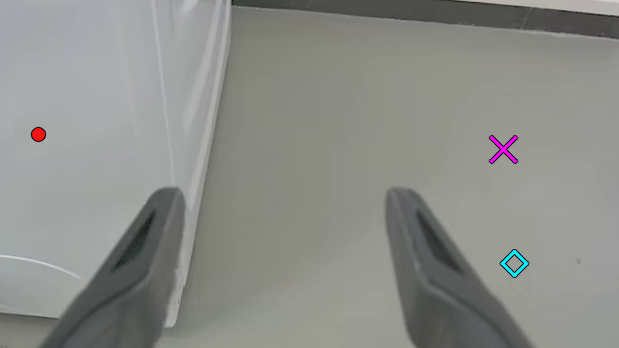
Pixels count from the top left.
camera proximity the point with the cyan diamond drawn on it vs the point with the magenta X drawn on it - The point with the cyan diamond drawn on it.
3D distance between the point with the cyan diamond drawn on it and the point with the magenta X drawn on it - 18.1 cm.
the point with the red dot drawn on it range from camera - 26.5 cm.
